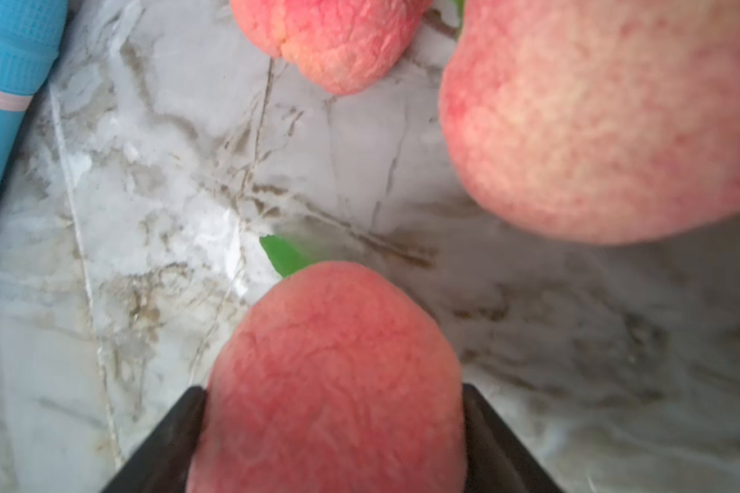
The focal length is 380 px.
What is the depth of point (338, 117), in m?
0.147
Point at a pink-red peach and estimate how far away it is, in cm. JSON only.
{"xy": [333, 443], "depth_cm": 6.5}
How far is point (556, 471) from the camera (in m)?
0.113
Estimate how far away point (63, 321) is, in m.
0.201
